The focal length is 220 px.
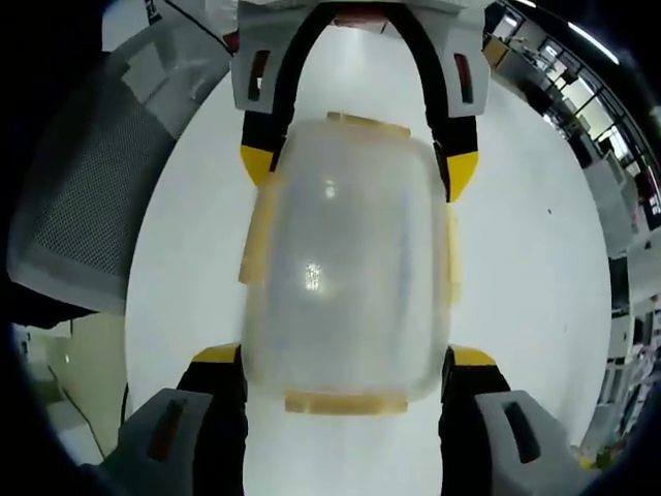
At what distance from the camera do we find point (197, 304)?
6.12 inches

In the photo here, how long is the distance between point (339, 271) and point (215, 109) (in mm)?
273

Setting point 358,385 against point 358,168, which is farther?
point 358,168

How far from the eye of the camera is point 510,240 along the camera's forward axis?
0.706ft

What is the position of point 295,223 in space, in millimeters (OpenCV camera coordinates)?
(-31, -21, 160)

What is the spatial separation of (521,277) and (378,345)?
213mm

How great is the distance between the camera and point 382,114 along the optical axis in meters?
0.237

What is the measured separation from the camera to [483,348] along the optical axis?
0.174 meters

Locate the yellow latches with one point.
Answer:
(448, 258)

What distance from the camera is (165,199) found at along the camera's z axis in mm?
175

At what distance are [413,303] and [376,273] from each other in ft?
0.122

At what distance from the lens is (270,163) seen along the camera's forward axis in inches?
4.52

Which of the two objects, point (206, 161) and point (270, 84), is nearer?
point (270, 84)

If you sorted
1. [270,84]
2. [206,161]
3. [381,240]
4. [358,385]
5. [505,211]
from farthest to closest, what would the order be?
[505,211] → [206,161] → [381,240] → [358,385] → [270,84]

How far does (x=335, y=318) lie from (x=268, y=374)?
0.065 meters

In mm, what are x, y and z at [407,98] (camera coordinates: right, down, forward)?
(104, -229, 258)

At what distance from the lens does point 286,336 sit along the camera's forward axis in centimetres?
14.0

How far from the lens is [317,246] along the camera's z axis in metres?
0.158
